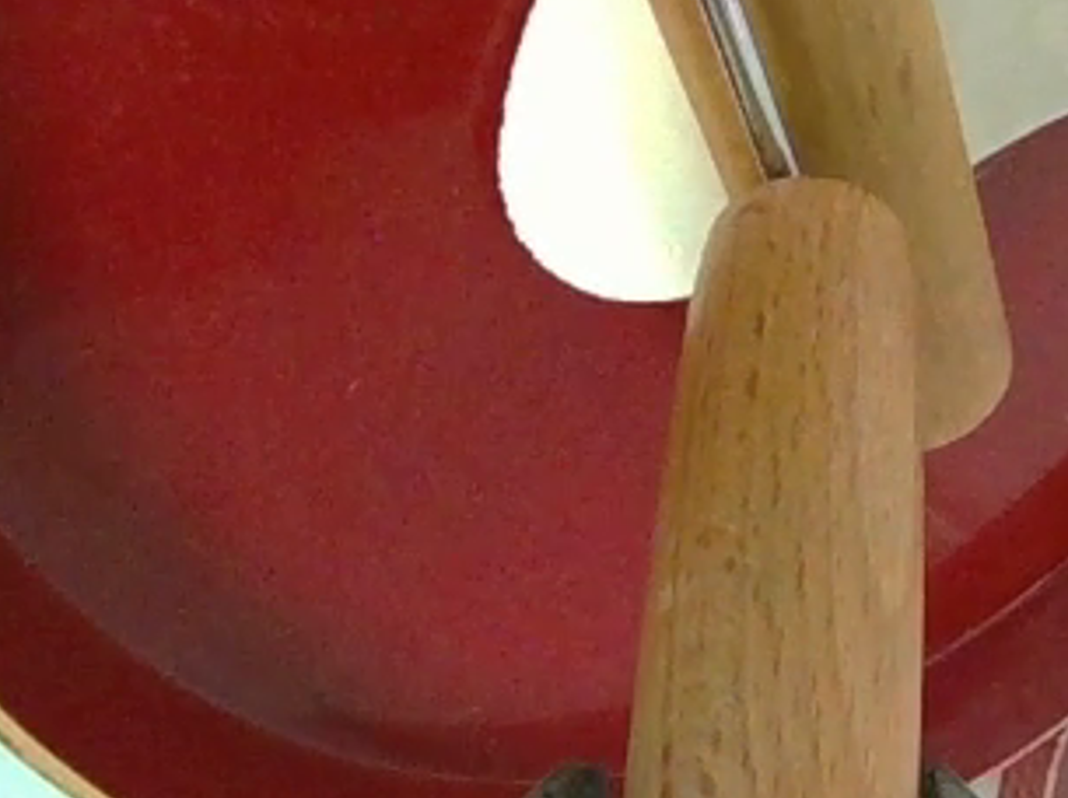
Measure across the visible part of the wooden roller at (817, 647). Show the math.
Actual size ~ 2.4 cm
Edges: (643, 637), (919, 654)
Size in pixels = sqrt((919 - 643)**2 + (654 - 637)**2) = 277 px
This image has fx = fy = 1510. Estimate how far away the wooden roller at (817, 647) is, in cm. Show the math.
Depth = focal length * actual size / size in pixels = 1510 * 2.4 / 277 = 13.1 cm
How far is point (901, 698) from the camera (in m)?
0.130
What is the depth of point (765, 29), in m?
0.155
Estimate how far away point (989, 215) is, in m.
0.240
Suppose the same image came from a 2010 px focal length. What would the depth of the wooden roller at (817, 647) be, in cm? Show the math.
Depth = focal length * actual size / size in pixels = 2010 * 2.4 / 277 = 17.4 cm
